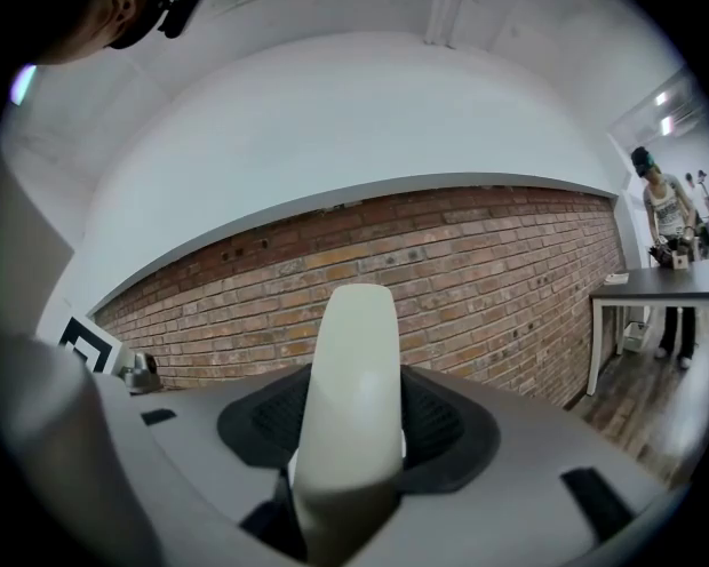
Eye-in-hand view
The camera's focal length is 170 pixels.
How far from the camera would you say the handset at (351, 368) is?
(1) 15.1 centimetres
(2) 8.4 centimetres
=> (2)
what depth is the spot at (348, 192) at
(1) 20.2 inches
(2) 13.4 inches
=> (1)
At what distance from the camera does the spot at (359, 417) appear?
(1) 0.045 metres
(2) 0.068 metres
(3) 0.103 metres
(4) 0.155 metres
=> (2)
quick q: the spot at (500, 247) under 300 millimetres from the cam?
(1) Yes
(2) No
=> (2)
